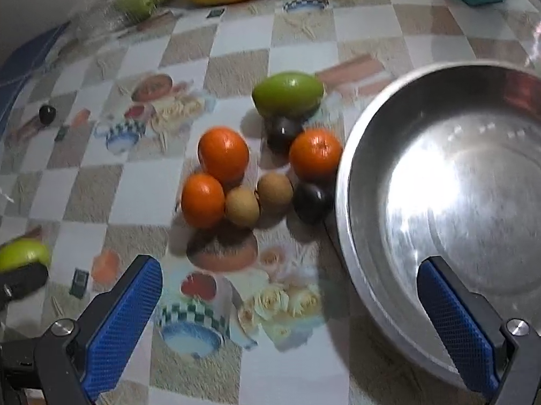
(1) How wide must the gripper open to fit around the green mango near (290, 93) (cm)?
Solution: 3.6 cm
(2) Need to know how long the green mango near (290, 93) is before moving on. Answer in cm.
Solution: 5.5 cm
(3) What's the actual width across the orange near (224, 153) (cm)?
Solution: 3.9 cm
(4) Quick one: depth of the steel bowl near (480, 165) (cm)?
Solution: 21.2 cm
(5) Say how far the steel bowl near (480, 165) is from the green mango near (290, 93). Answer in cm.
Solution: 15.4 cm
